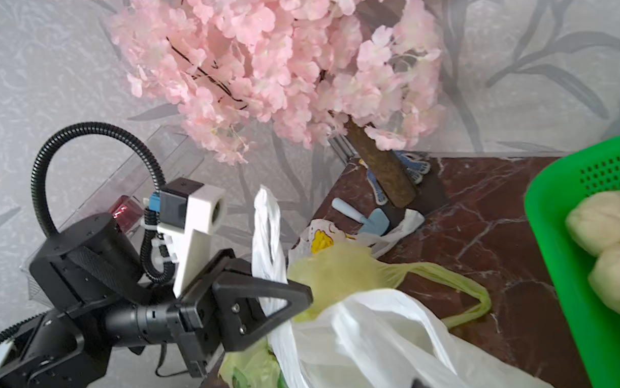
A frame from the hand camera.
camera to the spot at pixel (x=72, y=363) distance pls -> 11.7 inches
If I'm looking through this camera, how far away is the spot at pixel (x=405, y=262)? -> 24.0 inches
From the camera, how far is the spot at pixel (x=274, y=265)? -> 11.4 inches
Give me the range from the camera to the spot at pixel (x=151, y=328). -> 12.1 inches
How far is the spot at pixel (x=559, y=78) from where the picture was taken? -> 19.6 inches
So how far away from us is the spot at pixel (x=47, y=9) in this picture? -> 24.3 inches
